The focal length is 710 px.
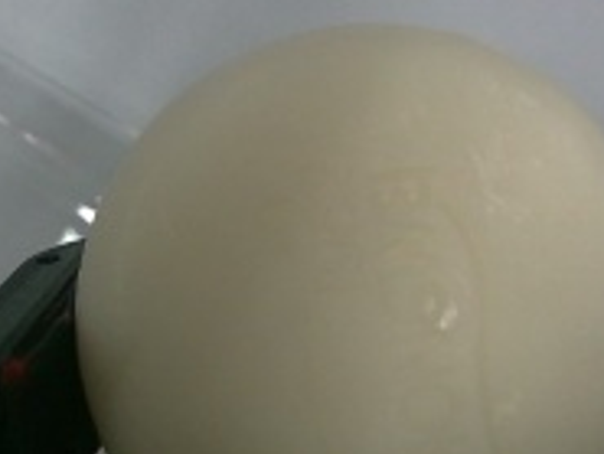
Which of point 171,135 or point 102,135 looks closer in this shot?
point 171,135

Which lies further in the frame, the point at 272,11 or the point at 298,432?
the point at 272,11

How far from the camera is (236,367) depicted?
0.066 meters

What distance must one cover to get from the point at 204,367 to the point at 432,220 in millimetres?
26

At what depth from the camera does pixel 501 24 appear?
0.473ft

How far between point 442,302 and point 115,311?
0.033 m

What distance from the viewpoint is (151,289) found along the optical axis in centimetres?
7.0

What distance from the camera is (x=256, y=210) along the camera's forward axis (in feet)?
0.221

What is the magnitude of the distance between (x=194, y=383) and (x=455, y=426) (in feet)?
0.082

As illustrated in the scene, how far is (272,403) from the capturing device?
65 millimetres

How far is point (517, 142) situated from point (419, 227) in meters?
0.014

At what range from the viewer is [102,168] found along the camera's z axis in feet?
0.490

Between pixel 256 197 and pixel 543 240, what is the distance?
0.027 meters

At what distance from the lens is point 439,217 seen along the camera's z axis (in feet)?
0.215

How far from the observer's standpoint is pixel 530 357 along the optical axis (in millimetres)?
65

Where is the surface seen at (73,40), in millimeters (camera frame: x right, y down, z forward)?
(-49, -40, 153)

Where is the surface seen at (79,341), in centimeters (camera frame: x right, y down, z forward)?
(-2.5, 1.3, 7.8)

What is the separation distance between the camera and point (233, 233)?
68mm

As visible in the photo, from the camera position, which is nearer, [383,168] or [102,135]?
[383,168]

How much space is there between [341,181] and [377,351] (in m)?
0.016

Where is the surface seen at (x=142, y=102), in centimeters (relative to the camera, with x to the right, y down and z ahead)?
(-3.4, -2.6, 15.0)
